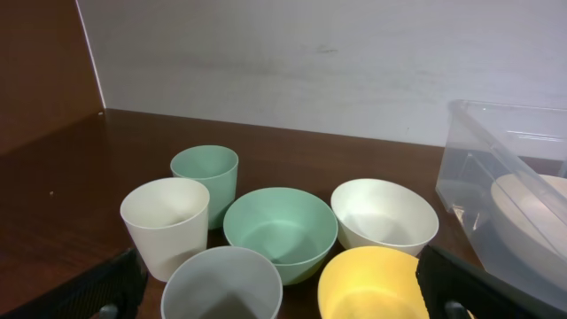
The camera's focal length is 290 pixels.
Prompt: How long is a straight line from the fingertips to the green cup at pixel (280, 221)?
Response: Approximately 27.7 centimetres.

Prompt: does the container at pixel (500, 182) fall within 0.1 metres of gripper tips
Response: no

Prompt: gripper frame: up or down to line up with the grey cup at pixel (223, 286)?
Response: Down.

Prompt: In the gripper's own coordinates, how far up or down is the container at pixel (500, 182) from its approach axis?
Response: 7.2 centimetres down.

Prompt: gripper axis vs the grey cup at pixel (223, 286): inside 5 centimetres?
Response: no

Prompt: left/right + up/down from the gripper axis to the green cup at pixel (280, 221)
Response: 0.5 centimetres left; 16.1 centimetres down.

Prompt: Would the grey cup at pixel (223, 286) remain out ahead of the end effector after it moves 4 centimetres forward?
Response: yes

